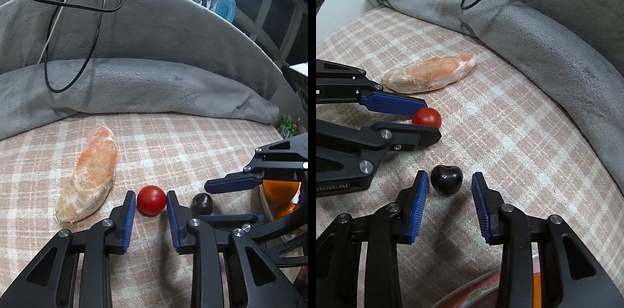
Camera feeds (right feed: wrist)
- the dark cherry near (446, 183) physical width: 2.3cm
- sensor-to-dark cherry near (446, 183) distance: 11.6cm
